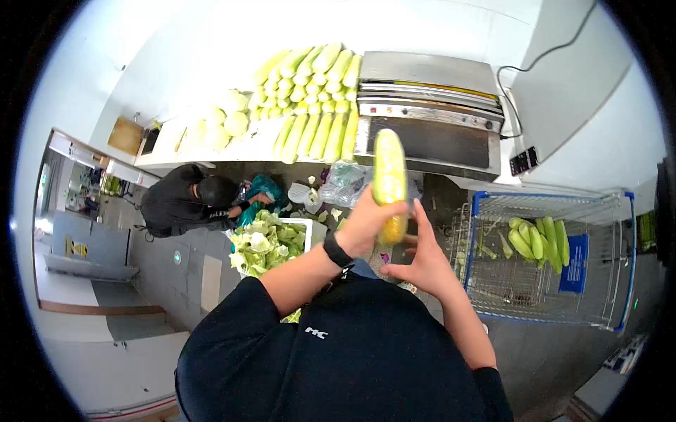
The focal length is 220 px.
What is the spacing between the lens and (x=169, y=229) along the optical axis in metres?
1.064

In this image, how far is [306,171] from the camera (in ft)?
5.802

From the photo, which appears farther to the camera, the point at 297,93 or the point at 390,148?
the point at 297,93

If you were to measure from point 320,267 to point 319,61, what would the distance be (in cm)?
63.3

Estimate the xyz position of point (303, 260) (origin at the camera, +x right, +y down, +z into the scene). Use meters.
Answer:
(-0.069, 0.086, 0.369)

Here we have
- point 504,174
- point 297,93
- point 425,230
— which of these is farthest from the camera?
point 297,93

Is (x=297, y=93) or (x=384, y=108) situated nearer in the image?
(x=384, y=108)

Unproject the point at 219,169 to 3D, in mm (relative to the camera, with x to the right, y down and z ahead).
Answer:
(-774, -268, 1186)

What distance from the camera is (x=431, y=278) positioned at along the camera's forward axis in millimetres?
309

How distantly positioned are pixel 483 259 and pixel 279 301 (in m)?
0.914

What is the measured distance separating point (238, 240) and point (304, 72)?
0.968 metres

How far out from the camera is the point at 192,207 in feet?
3.319

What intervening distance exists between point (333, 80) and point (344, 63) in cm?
8.4

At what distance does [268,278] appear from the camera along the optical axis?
0.354 m

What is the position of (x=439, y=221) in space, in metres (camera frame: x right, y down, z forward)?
(0.668, 0.067, 1.373)

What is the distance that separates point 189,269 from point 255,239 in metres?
1.494

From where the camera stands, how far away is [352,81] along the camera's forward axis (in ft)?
2.116

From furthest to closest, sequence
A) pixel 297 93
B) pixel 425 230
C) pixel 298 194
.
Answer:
pixel 298 194 → pixel 297 93 → pixel 425 230

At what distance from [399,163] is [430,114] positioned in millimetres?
395

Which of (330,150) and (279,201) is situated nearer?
(330,150)

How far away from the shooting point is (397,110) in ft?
2.076

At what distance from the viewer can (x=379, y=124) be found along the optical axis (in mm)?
646

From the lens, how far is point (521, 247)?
76.8cm
